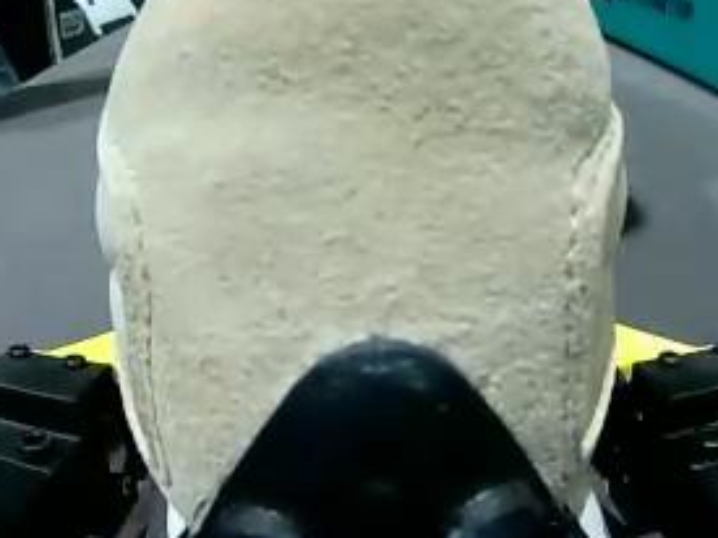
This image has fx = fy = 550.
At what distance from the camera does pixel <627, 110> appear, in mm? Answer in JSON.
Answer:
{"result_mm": 328}
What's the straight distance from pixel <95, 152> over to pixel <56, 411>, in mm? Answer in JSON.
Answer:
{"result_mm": 276}
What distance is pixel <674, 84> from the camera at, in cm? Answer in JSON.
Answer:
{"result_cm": 37.3}
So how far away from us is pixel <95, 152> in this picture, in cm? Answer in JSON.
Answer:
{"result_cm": 30.8}
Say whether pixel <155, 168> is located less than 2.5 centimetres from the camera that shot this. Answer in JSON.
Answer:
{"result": false}
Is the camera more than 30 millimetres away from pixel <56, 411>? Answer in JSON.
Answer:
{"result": true}
